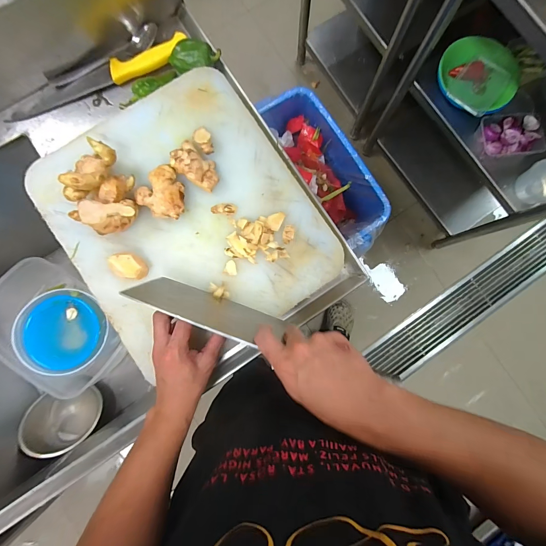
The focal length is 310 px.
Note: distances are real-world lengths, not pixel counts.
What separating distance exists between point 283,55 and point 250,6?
0.863 ft

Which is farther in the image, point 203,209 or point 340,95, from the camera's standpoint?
point 340,95

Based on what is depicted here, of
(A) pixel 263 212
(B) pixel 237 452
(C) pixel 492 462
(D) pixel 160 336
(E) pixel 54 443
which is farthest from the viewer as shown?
(E) pixel 54 443

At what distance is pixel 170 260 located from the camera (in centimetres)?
46.7

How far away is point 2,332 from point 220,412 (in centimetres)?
69.8

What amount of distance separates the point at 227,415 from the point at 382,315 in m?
1.024

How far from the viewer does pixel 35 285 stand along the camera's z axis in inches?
35.20

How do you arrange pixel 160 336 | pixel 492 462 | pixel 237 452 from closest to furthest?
pixel 492 462 → pixel 237 452 → pixel 160 336

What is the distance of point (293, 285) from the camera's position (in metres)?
0.458

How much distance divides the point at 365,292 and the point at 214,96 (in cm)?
112.2

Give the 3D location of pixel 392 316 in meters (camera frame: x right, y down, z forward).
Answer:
(0.553, 0.195, 1.373)

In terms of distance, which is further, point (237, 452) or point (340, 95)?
point (340, 95)

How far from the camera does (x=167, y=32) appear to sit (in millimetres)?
537

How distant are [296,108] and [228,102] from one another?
0.451 meters

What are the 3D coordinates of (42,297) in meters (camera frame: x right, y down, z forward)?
(-0.553, 0.055, 0.778)

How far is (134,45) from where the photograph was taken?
52.1cm

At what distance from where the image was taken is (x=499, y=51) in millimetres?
771

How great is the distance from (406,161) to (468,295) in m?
0.664

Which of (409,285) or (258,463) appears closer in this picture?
(258,463)

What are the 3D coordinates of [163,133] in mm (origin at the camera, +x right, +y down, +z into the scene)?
(-168, -218, 477)

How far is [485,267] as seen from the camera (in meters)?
1.319

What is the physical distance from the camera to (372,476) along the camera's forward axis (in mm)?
253

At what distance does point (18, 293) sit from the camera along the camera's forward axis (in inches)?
33.85
